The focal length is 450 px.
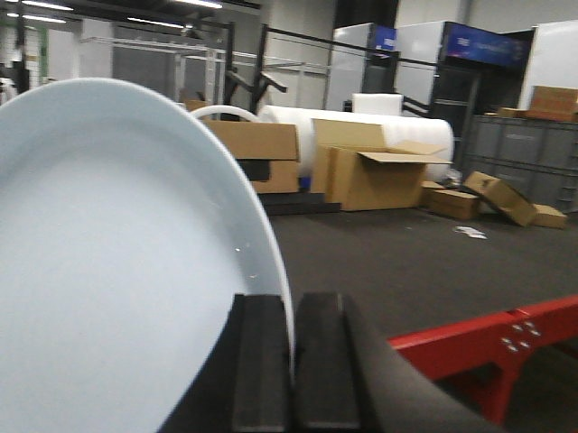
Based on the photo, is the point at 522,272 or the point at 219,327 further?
the point at 522,272

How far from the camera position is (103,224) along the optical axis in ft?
0.58

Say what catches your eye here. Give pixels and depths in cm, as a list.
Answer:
- red-framed grey tabletop (470, 338): 83.5 cm
- plain white round plate (118, 271): 17.1 cm

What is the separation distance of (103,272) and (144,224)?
0.03 m

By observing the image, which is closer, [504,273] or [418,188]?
[504,273]

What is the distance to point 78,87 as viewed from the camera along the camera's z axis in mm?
173

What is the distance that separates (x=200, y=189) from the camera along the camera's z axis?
161 millimetres

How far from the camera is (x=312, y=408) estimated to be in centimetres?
7.6

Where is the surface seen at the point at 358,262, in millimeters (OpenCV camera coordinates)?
(197, 175, 1248)

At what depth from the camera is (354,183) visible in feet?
6.15

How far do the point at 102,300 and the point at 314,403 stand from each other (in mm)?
120

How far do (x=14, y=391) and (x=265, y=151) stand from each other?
4.968 feet

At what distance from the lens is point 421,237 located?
1616 mm

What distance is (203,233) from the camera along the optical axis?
0.16 metres

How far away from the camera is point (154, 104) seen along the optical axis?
15.8 cm

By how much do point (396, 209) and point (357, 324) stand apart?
2064 millimetres

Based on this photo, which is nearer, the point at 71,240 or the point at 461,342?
the point at 71,240

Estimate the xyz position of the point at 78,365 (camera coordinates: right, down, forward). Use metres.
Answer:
(-0.079, 0.062, 0.169)
